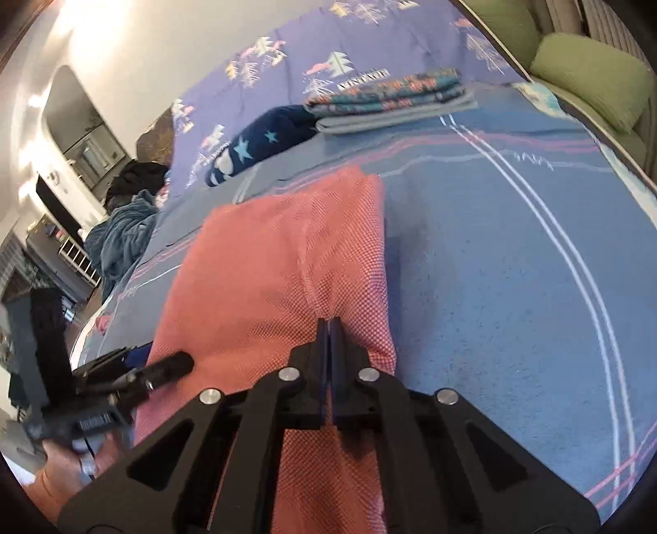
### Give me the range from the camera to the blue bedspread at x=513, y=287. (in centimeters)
~11cm

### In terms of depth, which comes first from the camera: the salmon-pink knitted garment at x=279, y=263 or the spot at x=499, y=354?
the spot at x=499, y=354

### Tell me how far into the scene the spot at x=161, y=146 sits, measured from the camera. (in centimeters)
~111cm

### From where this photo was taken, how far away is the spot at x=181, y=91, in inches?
~41in

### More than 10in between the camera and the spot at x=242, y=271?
nope

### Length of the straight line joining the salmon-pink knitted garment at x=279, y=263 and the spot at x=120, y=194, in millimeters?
~1446mm

